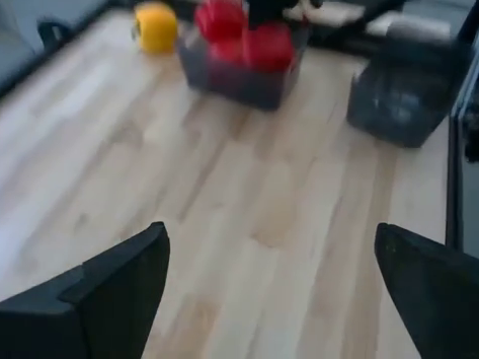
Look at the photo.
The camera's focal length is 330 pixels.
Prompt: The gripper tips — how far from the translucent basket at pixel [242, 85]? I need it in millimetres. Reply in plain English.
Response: 447 millimeters away.

